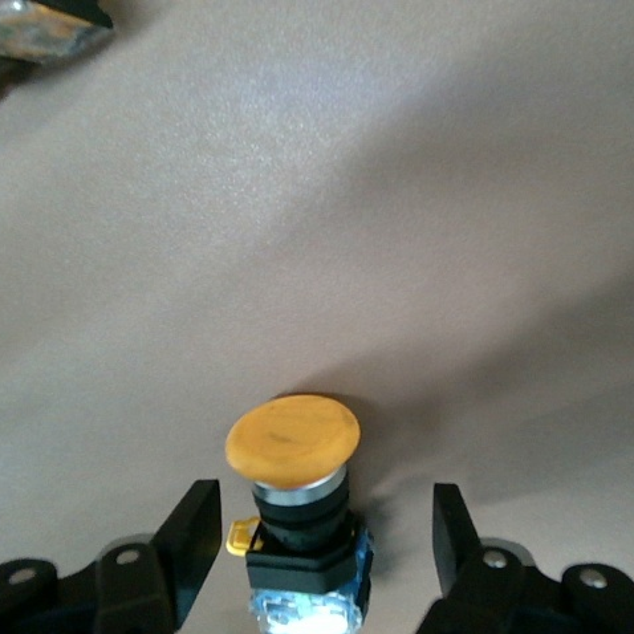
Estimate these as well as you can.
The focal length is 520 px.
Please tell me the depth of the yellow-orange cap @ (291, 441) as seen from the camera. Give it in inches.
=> 5.7 inches
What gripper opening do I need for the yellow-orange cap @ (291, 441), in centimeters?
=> 3.8 centimeters
